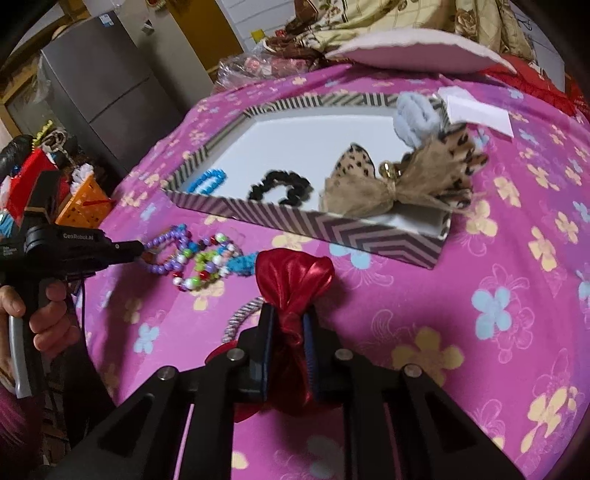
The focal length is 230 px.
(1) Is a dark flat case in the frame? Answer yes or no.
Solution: No.
